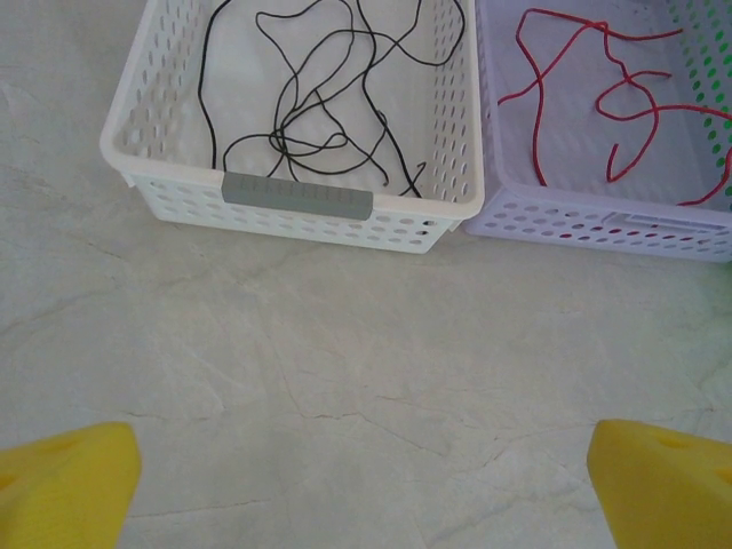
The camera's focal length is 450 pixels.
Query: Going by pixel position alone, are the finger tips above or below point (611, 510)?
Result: Above.
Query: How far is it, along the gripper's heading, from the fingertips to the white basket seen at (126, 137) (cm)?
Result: 18.8
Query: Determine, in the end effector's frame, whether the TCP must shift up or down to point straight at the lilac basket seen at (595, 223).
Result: down
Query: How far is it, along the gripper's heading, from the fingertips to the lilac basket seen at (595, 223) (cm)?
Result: 22.4
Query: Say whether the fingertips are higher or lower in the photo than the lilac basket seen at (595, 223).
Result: Lower.
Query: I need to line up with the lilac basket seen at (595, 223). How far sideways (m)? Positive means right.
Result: +0.162
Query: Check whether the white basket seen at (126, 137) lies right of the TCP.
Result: No.
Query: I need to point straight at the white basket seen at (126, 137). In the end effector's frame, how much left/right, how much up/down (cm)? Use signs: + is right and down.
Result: [-13.0, -3.3]
